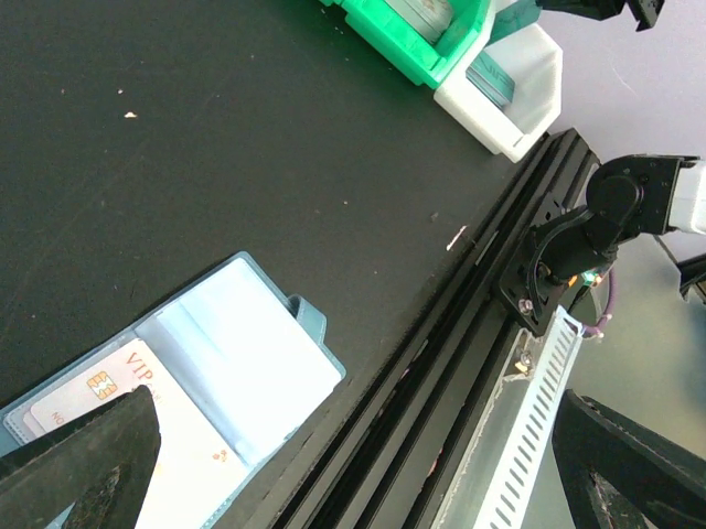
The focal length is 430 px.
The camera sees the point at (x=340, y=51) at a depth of 41.3cm.
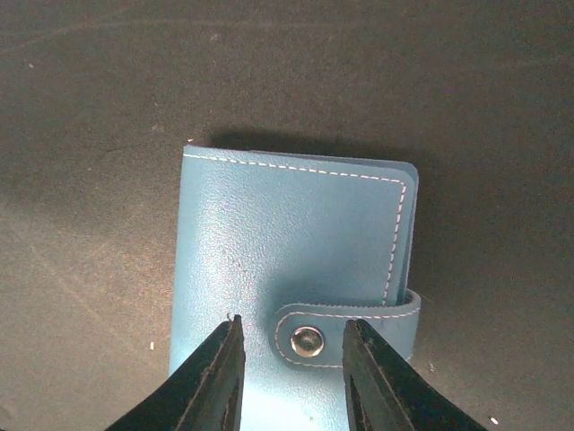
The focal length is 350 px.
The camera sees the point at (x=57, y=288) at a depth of 13.9cm.
